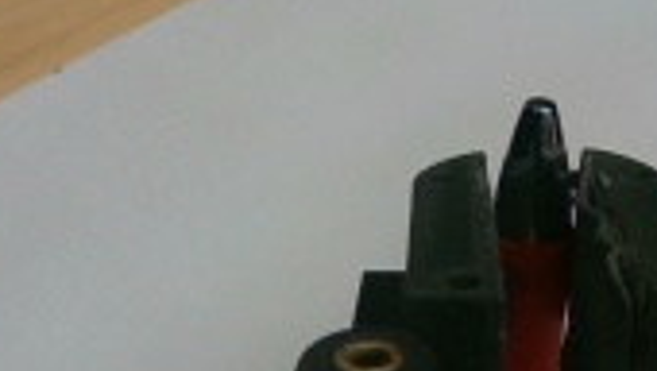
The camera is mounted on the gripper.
Query: State how much farther from the camera pixel <434, 25> is than pixel <179, 175>. Report lengths in millimetres. Just the number.
Result: 56
Query: State how much farther from the camera pixel <253, 21> is than pixel <214, 195>. Report lengths in millimetres. Just the number.
Result: 65
Query: How far away does pixel <647, 114> sit from the point where this was shot, in millimetres? Just the number.
Result: 328
Query: From this vantage point, how far off is pixel <152, 137>, in millimetres? Just the number.
Result: 324
Query: Give me the depth of pixel <218, 183>. Report lengths in millimetres. Just the number.
Result: 309
Query: Estimate the real-world distance between pixel <218, 183> and pixel <179, 175>. Report lengths in millimetres. Just the number.
Result: 14
Query: How much is the distance from pixel <214, 195> to pixel <152, 137>, in millimetres? Just the number.
Result: 38
